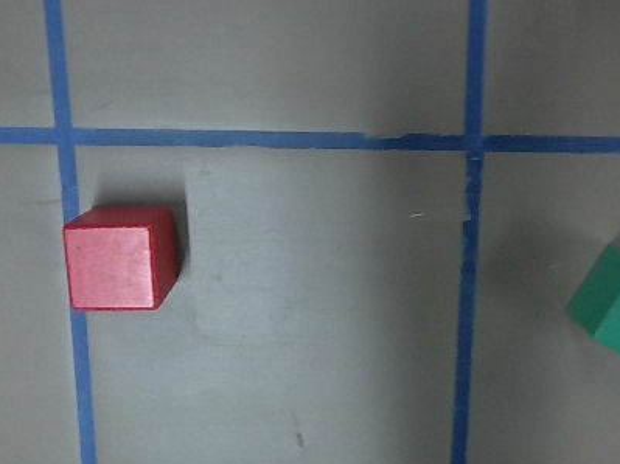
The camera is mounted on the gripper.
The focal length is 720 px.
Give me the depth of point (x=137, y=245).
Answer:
I'd estimate 38.1 centimeters.
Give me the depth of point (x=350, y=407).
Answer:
I'd estimate 45.6 centimeters.
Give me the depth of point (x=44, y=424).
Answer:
I'd estimate 46.3 centimeters.
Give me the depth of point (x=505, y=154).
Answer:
I'd estimate 41.9 centimeters.
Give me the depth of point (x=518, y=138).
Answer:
I'd estimate 41.7 centimeters.
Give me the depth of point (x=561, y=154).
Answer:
I'd estimate 41.8 centimeters.
